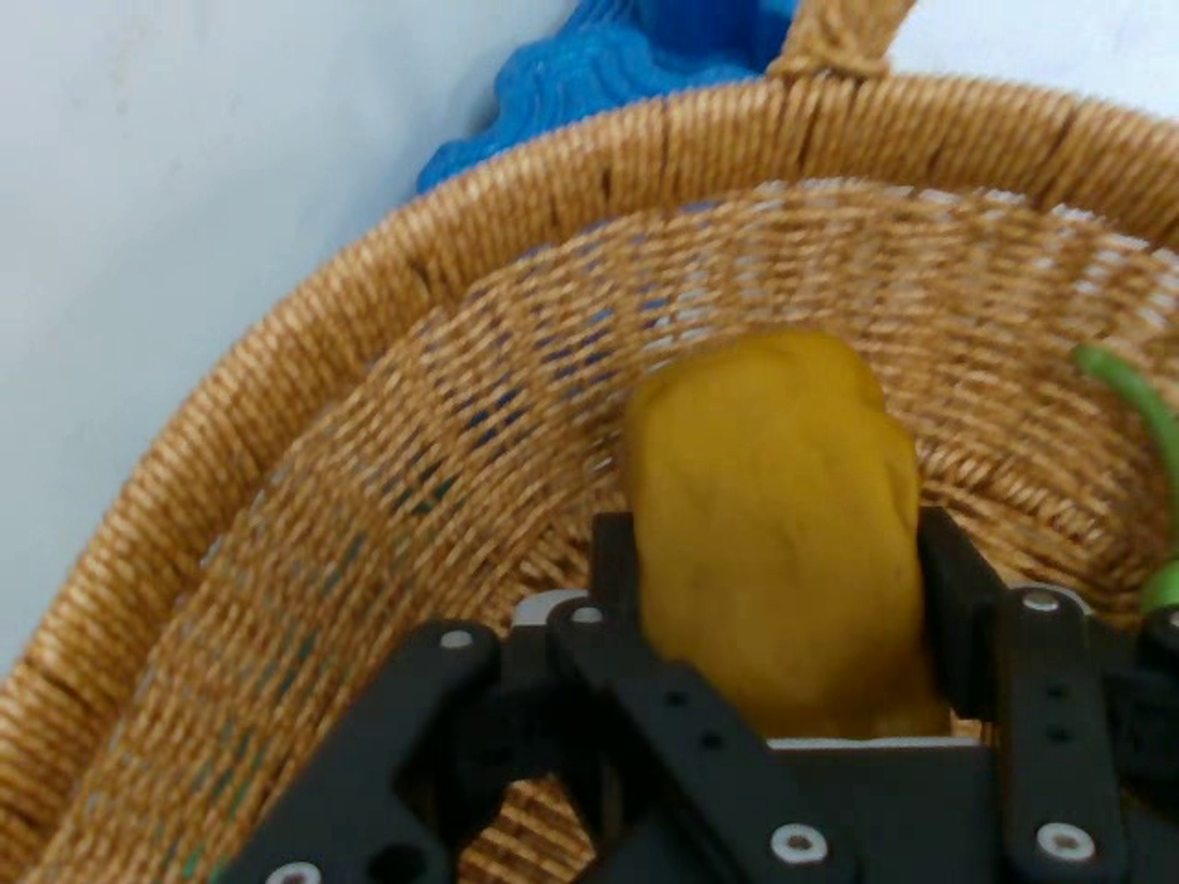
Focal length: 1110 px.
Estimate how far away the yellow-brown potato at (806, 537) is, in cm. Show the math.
Actual size ~ 4.3 cm
Opposite edges: (640, 559), (916, 523)
Size in pixels = sqrt((916 - 640)**2 + (559 - 523)**2) = 278 px
Distance = focal length * actual size / size in pixels = 1110 * 4.3 / 278 = 17.2 cm
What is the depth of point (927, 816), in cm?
10.6
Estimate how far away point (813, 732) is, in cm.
15.9
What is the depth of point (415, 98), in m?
0.42
